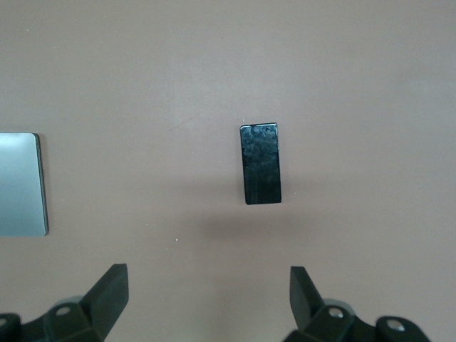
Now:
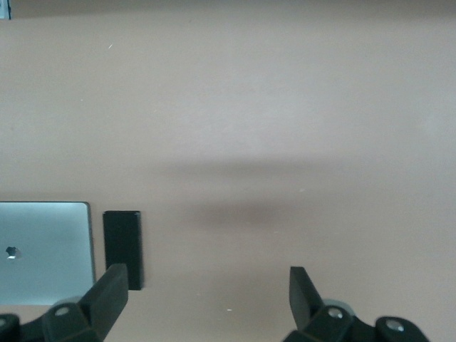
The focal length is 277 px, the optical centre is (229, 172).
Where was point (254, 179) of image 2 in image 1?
[197, 110]
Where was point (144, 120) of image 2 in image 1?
[90, 51]
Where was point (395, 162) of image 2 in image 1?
[330, 93]
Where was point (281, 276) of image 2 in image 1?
[225, 206]
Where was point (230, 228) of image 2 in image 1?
[175, 158]
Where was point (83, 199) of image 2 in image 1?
[31, 131]
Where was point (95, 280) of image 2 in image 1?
[46, 213]
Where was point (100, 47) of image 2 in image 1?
out of view
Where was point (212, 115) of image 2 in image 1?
[156, 47]
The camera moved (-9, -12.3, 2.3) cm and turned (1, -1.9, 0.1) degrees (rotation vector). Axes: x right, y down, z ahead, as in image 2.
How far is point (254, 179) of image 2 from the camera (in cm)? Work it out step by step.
Same point in image 1: (197, 110)
Lens distortion: small
Corrected for the turn = (197, 110) rotated by (-1, 1.9, -0.1) degrees = (206, 115)
Disparity in y = 115 - 179 = -64 px
Pixels from centre = 115 - 172 = -57 px
Depth = (focal length * move down - pixels from centre * move ahead) / disparity = (277 * (-12.3) - (-57) * 2.3) / (-64) = (-3407.1 - (-131.1)) / (-64) = -3276 / (-64) = 51.2 cm
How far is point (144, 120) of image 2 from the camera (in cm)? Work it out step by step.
Same point in image 1: (90, 51)
Lens distortion: small
Corrected for the turn = (90, 51) rotated by (-1, 1.9, -0.1) degrees = (102, 59)
Disparity in y = 59 - 120 = -61 px
Pixels from centre = 59 - 172 = -113 px
Depth = (focal length * move down - pixels from centre * move ahead) / disparity = (277 * (-12.3) - (-113) * 2.3) / (-61) = (-3407.1 - (-259.9)) / (-61) = -3147.2 / (-61) = 51.6 cm
